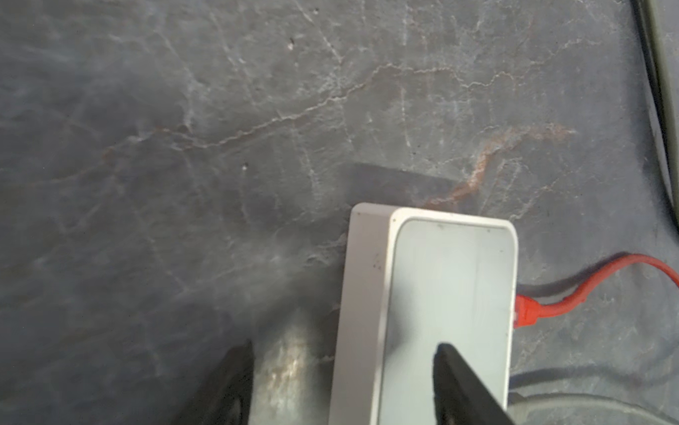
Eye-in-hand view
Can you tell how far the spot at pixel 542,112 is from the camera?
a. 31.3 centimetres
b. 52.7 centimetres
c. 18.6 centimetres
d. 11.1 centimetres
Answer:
c. 18.6 centimetres
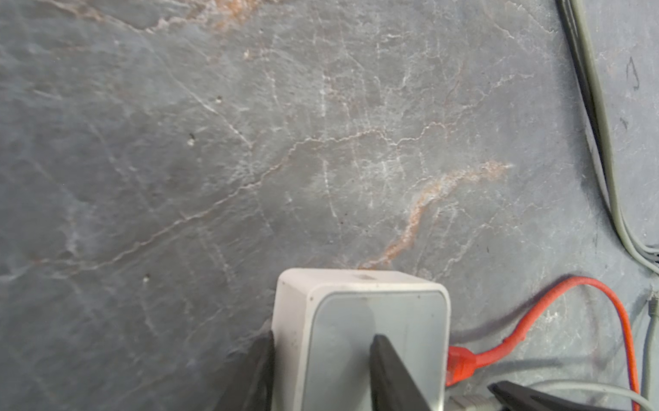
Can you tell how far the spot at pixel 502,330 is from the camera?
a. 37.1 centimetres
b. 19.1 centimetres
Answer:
b. 19.1 centimetres
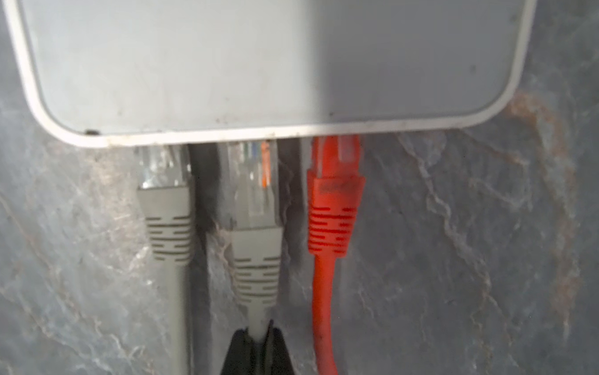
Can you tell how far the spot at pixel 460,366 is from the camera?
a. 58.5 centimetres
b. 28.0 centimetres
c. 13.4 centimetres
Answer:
c. 13.4 centimetres
